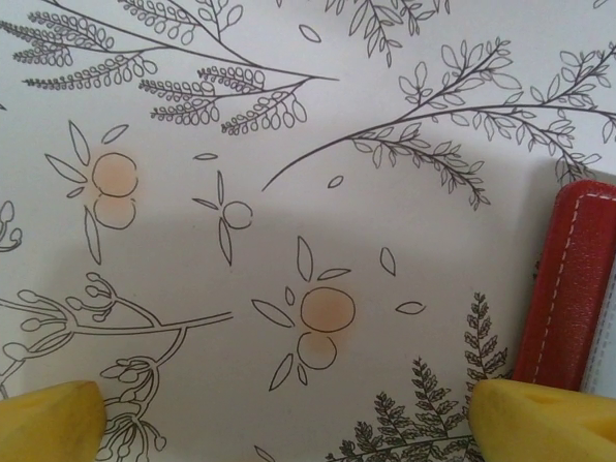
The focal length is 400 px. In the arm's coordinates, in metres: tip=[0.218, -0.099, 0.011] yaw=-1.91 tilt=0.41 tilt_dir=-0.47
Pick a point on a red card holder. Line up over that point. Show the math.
Red card holder: at (585, 222)
Spot straight below the gripper: (301, 392)
Gap right in the image ≈ 0.063 m
Gap up in the image ≈ 0.039 m
Image right, in the arm's axes = (cos(yaw), sin(yaw)) = (cos(-1.91), sin(-1.91)) = (-0.333, -0.943)
Image up, in the arm's axes = (-sin(yaw), cos(yaw)) = (0.943, -0.333)
Move = gap right * image right + gap up * image up = 0.063 * (-0.333, -0.943) + 0.039 * (0.943, -0.333) = (0.016, -0.072) m
Goal = tip + move = (0.218, -0.099) + (0.016, -0.072) = (0.234, -0.171) m
Length of the move = sqrt(0.016^2 + (-0.072)^2) = 0.074 m
Lined up before moving (within 0.02 m)? 0.074 >= 0.02, so no
